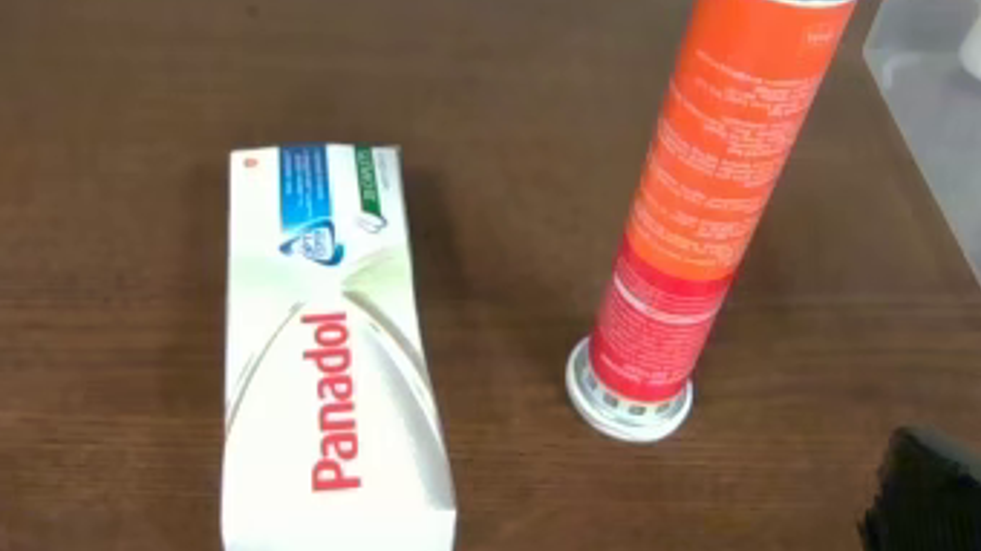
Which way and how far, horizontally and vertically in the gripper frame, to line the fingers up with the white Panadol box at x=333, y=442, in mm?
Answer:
Left: 21 mm, down: 79 mm.
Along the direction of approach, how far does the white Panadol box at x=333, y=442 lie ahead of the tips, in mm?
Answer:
Around 90 mm.
